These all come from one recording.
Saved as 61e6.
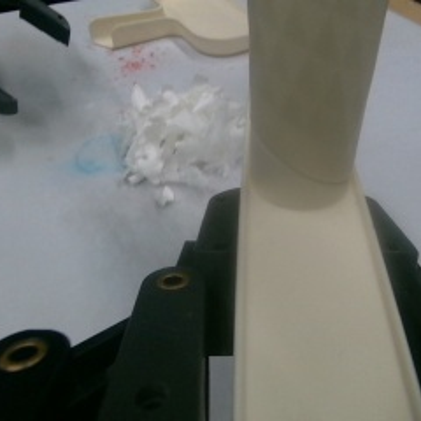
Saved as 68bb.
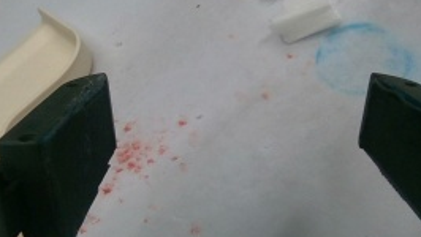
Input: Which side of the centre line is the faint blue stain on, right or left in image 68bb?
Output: right
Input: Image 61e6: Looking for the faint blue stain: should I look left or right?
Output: left
